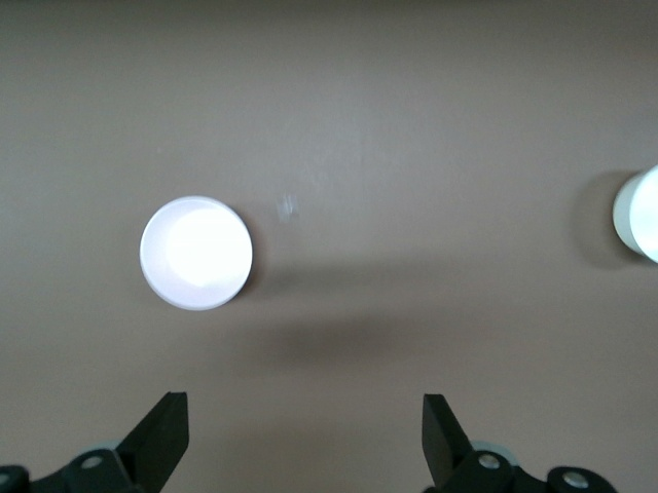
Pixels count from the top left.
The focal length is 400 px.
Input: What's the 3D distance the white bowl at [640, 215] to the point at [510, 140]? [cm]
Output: The segment joining the white bowl at [640, 215] and the point at [510, 140] has a length of 16.8 centimetres.
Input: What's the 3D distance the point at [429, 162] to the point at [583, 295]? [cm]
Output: The segment joining the point at [429, 162] and the point at [583, 295] has a length of 24.6 centimetres.
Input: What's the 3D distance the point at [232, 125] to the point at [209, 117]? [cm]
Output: The segment joining the point at [232, 125] and the point at [209, 117] has a length of 2.8 centimetres.
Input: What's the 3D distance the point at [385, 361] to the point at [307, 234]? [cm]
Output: The segment joining the point at [385, 361] and the point at [307, 234] has a length of 17.8 centimetres.
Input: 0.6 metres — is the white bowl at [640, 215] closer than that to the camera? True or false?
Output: True
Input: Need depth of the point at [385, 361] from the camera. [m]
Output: Along the camera's viewing axis, the point at [385, 361] is 0.479 metres out.
